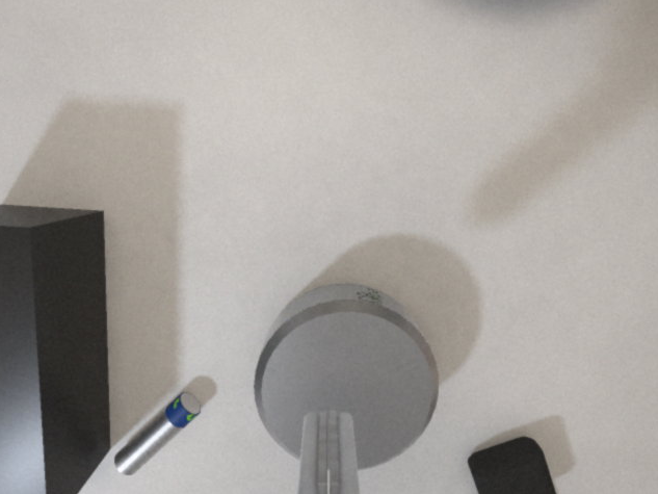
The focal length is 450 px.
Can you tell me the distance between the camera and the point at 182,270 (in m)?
0.225

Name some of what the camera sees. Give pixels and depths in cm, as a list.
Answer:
- can [347, 371]: 19.9 cm
- battery [157, 434]: 22.6 cm
- charger [511, 469]: 22.7 cm
- block [50, 349]: 18.1 cm

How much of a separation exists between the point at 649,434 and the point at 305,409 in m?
0.195

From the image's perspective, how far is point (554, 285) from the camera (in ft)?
0.754

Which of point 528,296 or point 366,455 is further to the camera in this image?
point 528,296

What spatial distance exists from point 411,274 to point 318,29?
0.409ft

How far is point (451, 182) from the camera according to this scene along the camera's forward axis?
21.9 centimetres

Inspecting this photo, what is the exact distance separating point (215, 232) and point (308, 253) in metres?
0.047

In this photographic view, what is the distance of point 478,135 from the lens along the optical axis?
21.5 centimetres

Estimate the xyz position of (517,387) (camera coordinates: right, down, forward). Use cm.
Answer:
(10.1, 7.5, 24.0)

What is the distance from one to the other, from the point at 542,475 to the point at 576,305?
8.9 cm

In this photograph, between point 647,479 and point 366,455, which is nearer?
point 366,455

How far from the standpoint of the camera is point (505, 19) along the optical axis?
206 millimetres

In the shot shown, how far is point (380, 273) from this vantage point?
0.227m

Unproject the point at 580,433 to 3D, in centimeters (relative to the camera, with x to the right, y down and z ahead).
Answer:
(13.8, 10.2, 24.6)

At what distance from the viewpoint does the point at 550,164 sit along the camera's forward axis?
218 mm

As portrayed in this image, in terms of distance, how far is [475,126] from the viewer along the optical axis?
0.214 m
